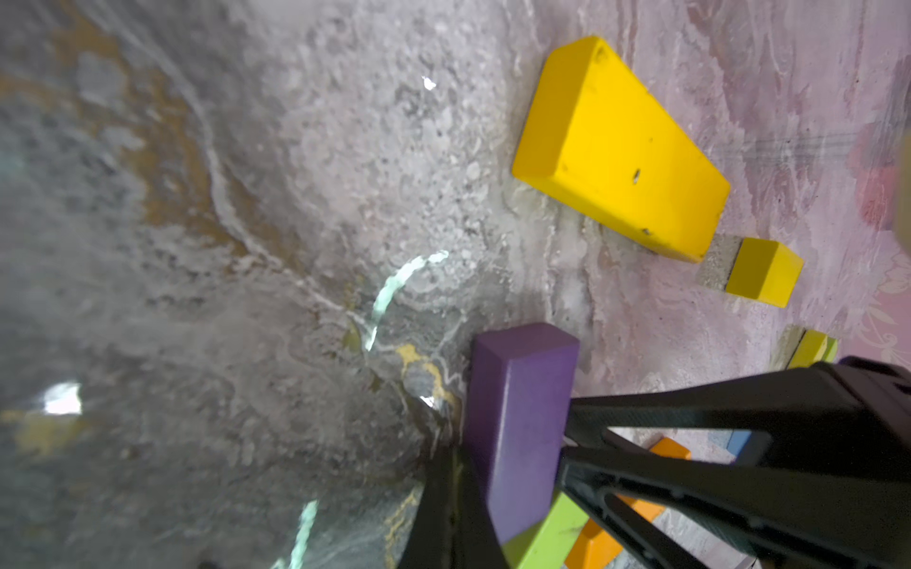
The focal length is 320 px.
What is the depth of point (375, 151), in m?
0.065
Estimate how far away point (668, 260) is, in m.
0.138
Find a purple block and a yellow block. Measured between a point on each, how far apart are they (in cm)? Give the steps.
Purple block: pixel (523, 360), depth ≈ 8.1 cm
Yellow block: pixel (766, 265), depth ≈ 16.6 cm
Gap across the image ≈ 14.8 cm
Depth gap = 16.6 - 8.1 = 8.5 cm
Total distance = √(gap across the image² + depth gap²) = √(14.8² + 8.5²) = 17.1 cm
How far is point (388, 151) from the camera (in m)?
0.066
